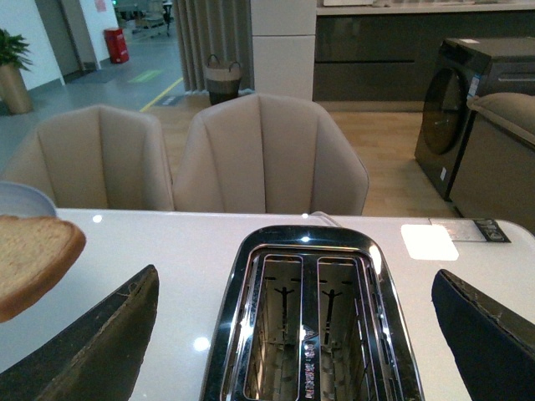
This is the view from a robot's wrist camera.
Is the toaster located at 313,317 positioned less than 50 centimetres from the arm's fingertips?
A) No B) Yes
B) Yes
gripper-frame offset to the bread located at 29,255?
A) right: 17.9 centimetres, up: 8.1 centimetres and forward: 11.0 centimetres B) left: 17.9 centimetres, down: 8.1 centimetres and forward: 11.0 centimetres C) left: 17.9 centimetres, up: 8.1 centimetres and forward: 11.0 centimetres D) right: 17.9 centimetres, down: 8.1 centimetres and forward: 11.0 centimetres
B) left: 17.9 centimetres, down: 8.1 centimetres and forward: 11.0 centimetres
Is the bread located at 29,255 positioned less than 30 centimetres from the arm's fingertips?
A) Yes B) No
A) Yes
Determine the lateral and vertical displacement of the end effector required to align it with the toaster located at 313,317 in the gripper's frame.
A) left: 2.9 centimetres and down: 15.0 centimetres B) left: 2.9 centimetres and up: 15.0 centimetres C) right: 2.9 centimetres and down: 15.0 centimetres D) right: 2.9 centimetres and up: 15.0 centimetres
C) right: 2.9 centimetres and down: 15.0 centimetres
